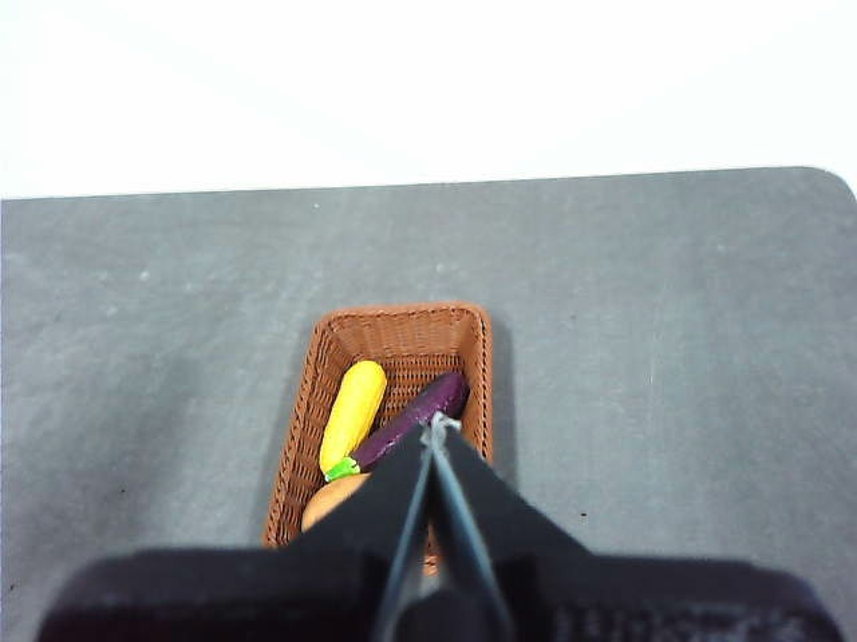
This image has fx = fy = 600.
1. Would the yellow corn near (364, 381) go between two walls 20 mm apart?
no
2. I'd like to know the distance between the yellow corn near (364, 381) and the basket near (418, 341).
about 9.0 cm
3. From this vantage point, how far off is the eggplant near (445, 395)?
about 58.6 cm
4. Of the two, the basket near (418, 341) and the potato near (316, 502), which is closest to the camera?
the potato
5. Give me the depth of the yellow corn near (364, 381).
about 60.3 cm
